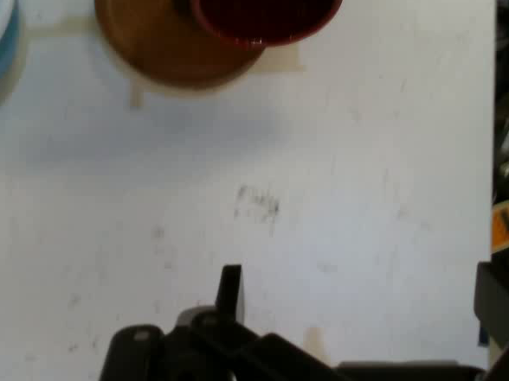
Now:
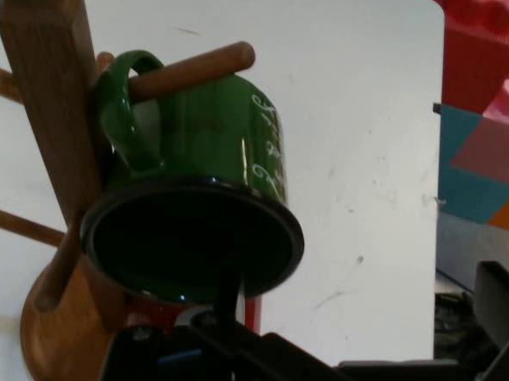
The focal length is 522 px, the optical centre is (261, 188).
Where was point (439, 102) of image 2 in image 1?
out of view
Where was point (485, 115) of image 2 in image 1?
out of view
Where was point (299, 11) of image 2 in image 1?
out of view
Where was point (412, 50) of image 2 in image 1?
out of view
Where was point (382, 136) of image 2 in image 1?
out of view
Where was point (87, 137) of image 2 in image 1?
out of view
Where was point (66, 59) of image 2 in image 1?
out of view
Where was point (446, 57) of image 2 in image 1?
out of view
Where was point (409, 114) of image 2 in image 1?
out of view
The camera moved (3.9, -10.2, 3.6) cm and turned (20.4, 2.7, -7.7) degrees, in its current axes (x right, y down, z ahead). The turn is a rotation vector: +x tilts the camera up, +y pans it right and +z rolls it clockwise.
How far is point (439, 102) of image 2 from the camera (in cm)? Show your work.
In image 1: out of view, so can't triangulate
Estimated depth ≈ 58.5 cm
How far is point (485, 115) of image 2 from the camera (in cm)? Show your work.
In image 1: out of view, so can't triangulate
Estimated depth ≈ 90.1 cm
